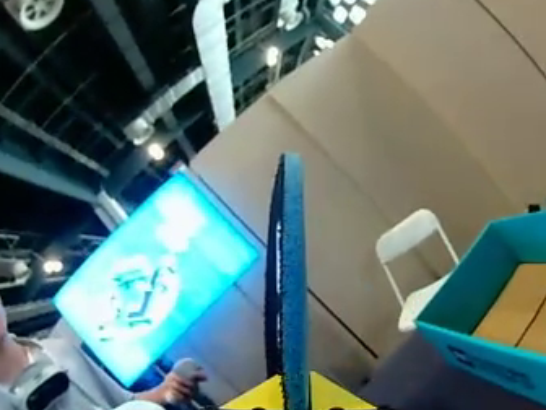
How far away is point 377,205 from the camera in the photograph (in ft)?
6.561

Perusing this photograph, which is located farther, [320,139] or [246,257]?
[320,139]

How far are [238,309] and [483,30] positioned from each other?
7.195 feet

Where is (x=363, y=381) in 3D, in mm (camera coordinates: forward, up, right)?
(1913, -1112, 565)

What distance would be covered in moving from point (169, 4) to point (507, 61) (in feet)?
13.859

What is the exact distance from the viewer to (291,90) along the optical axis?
81.16 inches

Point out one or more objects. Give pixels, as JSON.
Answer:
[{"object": "insole", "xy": [286, 270]}]

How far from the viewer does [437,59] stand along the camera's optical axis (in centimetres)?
186.6

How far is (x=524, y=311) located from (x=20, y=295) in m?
7.621

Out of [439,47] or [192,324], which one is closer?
[192,324]

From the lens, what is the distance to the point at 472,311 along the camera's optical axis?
2.004 ft

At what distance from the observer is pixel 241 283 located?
184.9 centimetres

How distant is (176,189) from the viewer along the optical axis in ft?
5.912

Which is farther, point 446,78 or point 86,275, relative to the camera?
point 446,78

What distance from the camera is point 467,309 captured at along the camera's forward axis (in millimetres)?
610

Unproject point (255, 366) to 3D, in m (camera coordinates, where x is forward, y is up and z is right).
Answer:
(1.865, -0.949, -0.113)

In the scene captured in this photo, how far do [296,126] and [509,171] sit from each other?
1.500 m

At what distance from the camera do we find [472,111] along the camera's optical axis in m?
1.918
